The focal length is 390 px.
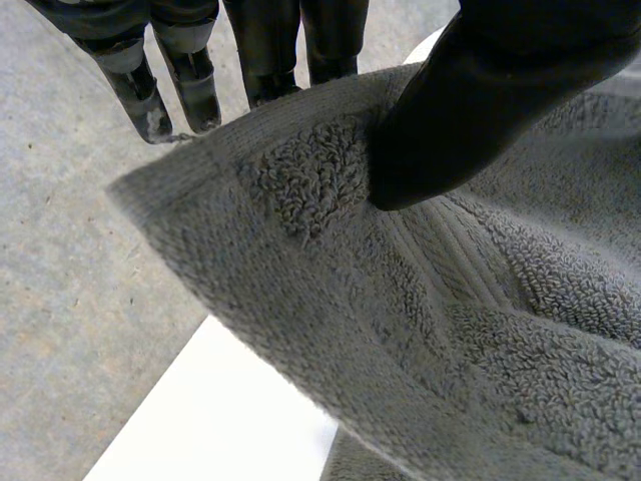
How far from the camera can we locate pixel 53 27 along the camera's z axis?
19.90 inches

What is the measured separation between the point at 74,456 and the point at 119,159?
0.386 m

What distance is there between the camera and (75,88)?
515mm

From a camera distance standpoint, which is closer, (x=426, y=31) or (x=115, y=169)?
(x=115, y=169)

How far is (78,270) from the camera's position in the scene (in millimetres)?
502

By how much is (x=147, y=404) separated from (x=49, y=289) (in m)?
0.193

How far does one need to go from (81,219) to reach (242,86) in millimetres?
333

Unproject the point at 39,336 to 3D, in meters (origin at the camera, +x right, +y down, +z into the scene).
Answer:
(-0.342, 0.112, 0.473)

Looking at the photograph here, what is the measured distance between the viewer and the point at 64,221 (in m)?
0.497

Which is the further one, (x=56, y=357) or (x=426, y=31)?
(x=426, y=31)

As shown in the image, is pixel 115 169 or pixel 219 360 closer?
pixel 219 360

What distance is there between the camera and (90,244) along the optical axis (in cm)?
51.3

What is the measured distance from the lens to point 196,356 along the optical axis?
20.50 inches

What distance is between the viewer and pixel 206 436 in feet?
1.197

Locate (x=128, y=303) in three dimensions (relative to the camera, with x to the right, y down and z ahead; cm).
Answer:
(-26.3, 8.1, 53.5)

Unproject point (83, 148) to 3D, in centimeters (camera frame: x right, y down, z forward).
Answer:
(-31.4, -12.6, 51.5)

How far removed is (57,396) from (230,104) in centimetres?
48.3

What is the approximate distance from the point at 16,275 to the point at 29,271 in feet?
0.043

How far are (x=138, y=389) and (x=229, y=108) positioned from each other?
447 millimetres

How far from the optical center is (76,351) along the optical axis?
0.495 m

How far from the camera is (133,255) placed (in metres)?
0.543

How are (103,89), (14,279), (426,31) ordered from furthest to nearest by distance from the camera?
(426,31)
(103,89)
(14,279)

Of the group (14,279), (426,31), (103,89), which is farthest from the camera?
(426,31)
